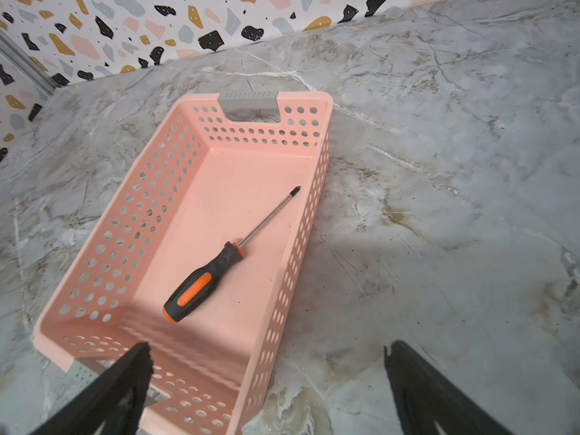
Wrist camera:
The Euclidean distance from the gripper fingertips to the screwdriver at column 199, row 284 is 7 in.
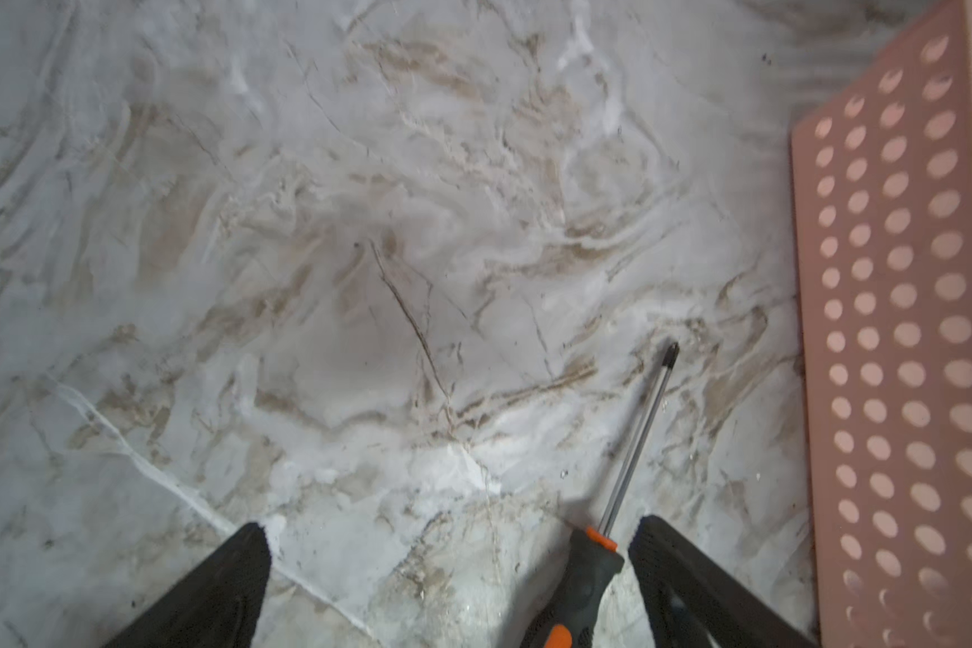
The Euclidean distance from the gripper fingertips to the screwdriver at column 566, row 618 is 4 in.
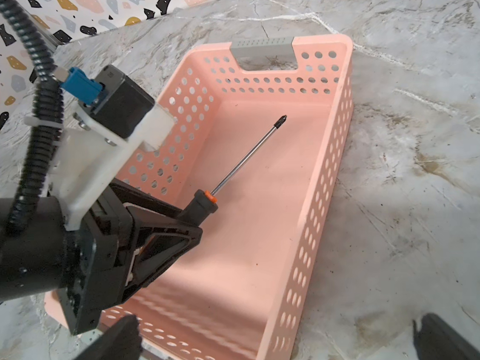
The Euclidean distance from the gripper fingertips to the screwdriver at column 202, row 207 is 7 in.
